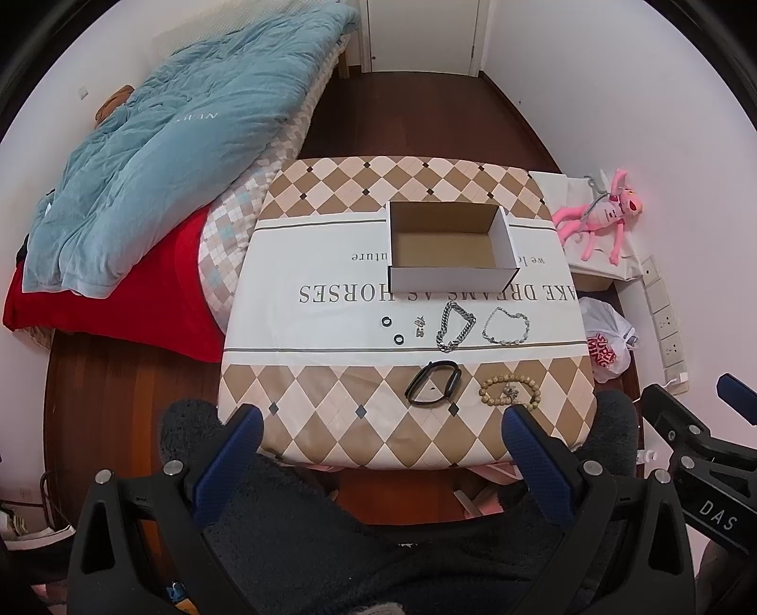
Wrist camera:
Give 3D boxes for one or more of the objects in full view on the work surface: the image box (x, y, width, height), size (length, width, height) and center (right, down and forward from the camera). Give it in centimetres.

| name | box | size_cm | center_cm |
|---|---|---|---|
| black bracelet | [405, 360, 56, 46] | [7.2, 4.9, 2.7] | [7.1, 9.7, 35.6] |
| white cardboard box | [386, 201, 133, 92] | [18.5, 13.8, 7.0] | [10.7, -9.1, 41.7] |

